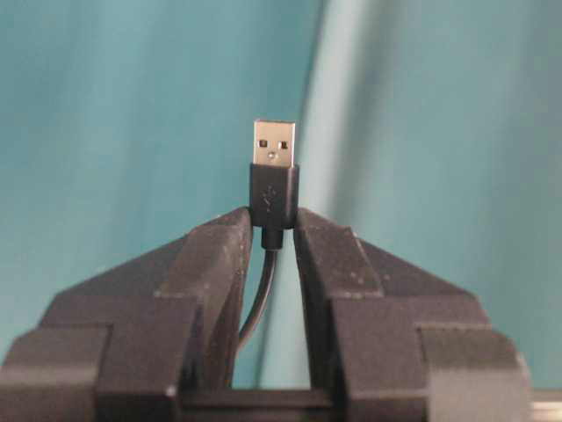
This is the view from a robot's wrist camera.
<question>Please compare the small silvery metal USB plug at [274, 145] and the surface at [154, 408] and say which is nearer to the camera.
A: the surface at [154, 408]
B: the small silvery metal USB plug at [274, 145]</question>
<answer>A</answer>
<question>Please compare the surface at [435, 317] and the surface at [90, 65] and say which is nearer to the camera.
A: the surface at [90, 65]
B: the surface at [435, 317]</question>
<answer>B</answer>
<question>Please compare the surface at [476, 372] and the surface at [177, 260] and say which is nearer to the camera.
A: the surface at [177, 260]
B: the surface at [476, 372]</question>
<answer>B</answer>
<question>Depth estimate for the surface at [380, 307], please.
A: 6 cm
B: 8 cm</question>
<answer>B</answer>
<question>Find the real distance, not the image one, between the small silvery metal USB plug at [274, 145] and the surface at [90, 65].
A: 11 cm
B: 19 cm
C: 7 cm</question>
<answer>B</answer>
